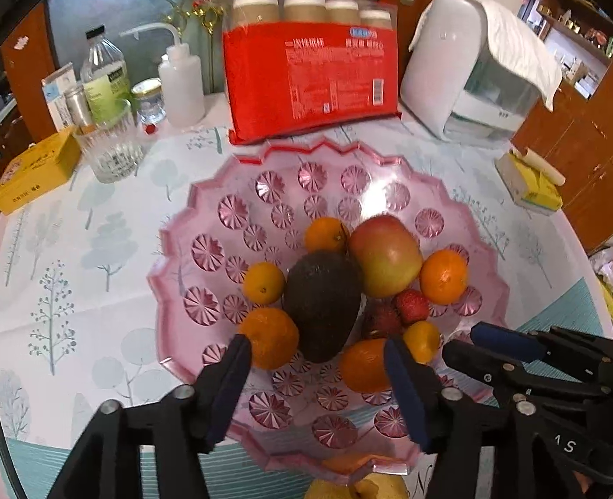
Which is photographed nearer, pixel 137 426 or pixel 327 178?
pixel 137 426

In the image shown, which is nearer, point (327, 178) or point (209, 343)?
point (209, 343)

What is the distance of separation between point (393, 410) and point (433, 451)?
112 millimetres

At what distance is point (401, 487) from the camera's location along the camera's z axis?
0.115m

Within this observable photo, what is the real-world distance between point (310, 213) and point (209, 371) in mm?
195

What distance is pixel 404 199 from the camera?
0.254 metres

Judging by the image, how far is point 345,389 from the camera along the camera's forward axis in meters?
0.176

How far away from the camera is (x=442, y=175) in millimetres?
362

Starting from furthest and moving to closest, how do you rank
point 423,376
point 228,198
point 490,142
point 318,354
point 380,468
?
point 490,142 > point 228,198 > point 318,354 > point 380,468 > point 423,376

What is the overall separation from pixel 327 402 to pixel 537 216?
50.4cm

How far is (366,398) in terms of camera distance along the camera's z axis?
168mm

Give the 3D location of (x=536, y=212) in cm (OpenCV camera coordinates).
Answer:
(44.1, -8.4, 37.5)

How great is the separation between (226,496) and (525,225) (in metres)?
0.535

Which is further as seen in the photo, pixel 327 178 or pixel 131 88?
pixel 131 88

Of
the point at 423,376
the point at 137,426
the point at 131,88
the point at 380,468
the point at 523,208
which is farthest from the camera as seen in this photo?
the point at 523,208

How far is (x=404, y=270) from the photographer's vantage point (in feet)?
0.635

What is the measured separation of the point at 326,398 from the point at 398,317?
0.275 feet

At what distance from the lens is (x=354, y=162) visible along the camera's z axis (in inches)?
10.03

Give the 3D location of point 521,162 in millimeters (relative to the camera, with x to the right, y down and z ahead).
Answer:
(384, -168, 352)

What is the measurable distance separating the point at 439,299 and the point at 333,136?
27.7 centimetres

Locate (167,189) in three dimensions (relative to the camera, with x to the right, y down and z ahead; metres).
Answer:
(-0.163, -0.074, 0.282)

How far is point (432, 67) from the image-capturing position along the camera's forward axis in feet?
1.128

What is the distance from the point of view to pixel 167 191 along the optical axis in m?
0.279
